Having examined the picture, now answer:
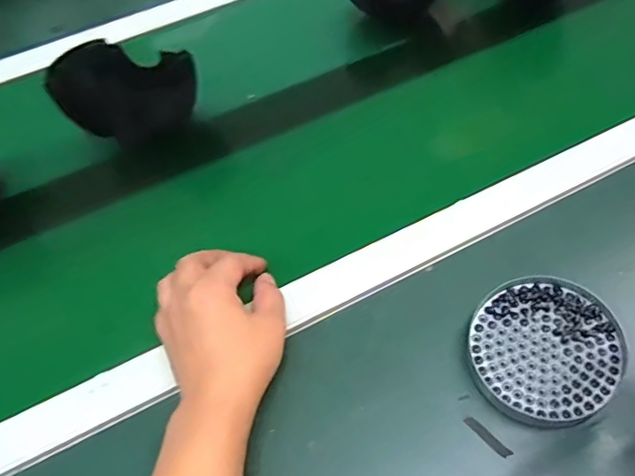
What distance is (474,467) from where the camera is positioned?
340 millimetres

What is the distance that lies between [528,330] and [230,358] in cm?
22.1

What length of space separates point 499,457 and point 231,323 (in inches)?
8.25

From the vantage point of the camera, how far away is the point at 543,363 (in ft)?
1.193

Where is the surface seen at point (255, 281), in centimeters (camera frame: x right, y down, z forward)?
(-4.8, 3.9, 43.8)

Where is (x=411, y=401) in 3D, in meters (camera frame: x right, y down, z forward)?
(0.071, 0.123, 0.374)

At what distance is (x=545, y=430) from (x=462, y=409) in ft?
0.196

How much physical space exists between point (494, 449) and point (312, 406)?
13.5 cm

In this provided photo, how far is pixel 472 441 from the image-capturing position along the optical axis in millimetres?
351

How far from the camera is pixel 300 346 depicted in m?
0.401

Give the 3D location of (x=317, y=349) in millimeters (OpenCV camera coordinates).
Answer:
(2, 88, 400)

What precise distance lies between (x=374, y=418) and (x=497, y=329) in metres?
0.116

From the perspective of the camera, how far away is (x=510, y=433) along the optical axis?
0.347m

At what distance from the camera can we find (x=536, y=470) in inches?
12.97

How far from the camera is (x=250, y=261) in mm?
433

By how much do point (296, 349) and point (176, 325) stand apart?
3.45 inches

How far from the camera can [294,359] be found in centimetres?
39.6

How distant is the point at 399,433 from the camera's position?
36.3cm
